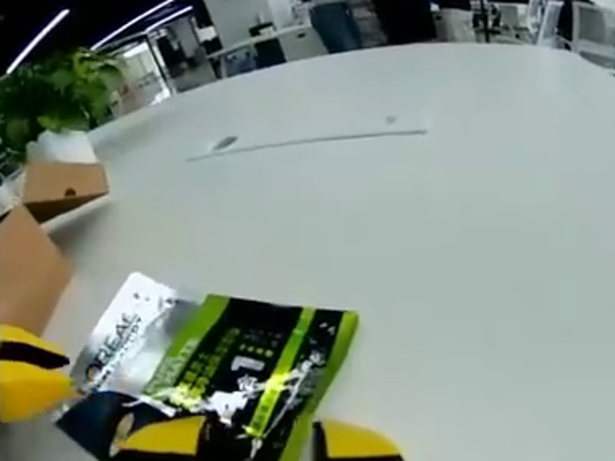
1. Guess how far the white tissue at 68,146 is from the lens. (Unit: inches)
Somewhere near 25 inches.
